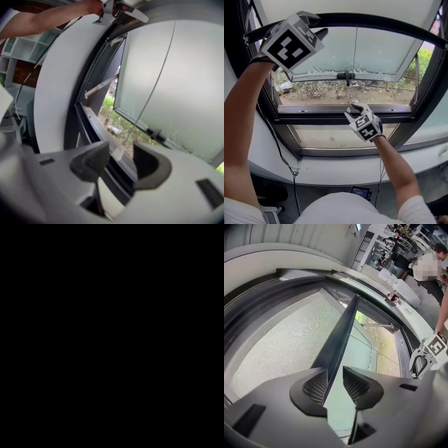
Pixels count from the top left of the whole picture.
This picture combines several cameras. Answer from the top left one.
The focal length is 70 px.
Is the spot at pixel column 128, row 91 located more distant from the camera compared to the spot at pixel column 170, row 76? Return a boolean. True
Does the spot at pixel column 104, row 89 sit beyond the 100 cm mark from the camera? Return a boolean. False
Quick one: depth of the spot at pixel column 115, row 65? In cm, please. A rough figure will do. 45 cm.
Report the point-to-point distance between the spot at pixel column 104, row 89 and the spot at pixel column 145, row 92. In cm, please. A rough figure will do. 32 cm.
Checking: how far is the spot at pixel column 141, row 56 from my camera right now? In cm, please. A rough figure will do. 32 cm.
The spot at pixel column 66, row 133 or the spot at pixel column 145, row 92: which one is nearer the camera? The spot at pixel column 145, row 92.
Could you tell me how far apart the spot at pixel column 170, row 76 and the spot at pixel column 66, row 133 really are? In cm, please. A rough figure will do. 79 cm.
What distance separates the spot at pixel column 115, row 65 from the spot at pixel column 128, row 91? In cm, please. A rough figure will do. 24 cm.
